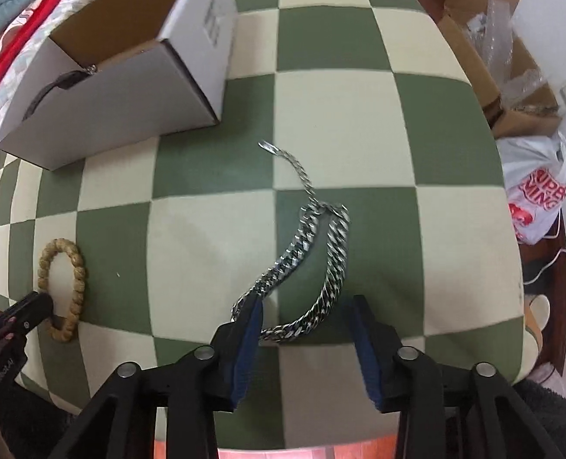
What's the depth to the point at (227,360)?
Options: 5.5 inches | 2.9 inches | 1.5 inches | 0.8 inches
2.9 inches
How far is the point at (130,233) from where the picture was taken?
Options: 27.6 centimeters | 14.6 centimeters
14.6 centimeters
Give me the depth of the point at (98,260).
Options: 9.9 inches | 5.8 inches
5.8 inches
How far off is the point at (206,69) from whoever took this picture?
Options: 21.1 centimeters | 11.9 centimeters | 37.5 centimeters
11.9 centimeters
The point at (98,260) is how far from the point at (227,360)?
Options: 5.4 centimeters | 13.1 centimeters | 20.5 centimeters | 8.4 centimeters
13.1 centimeters
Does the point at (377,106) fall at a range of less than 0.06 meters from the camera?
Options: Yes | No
No
